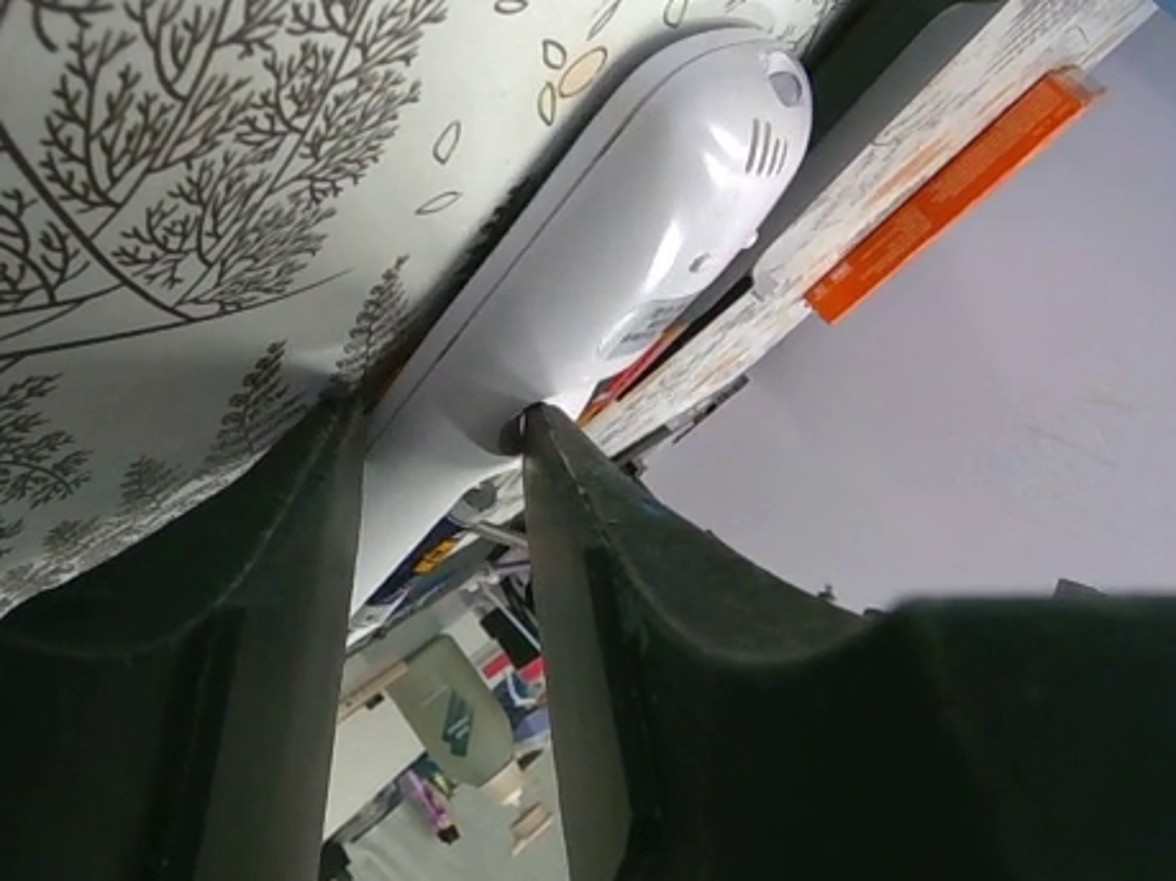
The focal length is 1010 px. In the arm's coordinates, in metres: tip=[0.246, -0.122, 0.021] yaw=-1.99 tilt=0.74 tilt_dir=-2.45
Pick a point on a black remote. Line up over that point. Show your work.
Black remote: pixel (910, 6)
Spot straight below the gripper: (439, 420)
Offset right in the picture ≈ 0.092 m
Offset up in the picture ≈ 0.022 m
Picture right, in the arm's axes = (cos(yaw), sin(yaw)) = (cos(-1.99), sin(-1.99)) = (-0.407, -0.913)
Picture up, in the arm's axes = (-sin(yaw), cos(yaw)) = (0.913, -0.407)
Move = offset right · picture right + offset up · picture up = 0.092 · (-0.407, -0.913) + 0.022 · (0.913, -0.407) = (-0.017, -0.093) m
Goal = tip + move = (0.246, -0.122) + (-0.017, -0.093) = (0.229, -0.215) m
Distance to move = √((-0.017)² + (-0.093)²) = 0.095 m
Lined up before moving (within 0.02 m)? 0.095 ≥ 0.02, so no
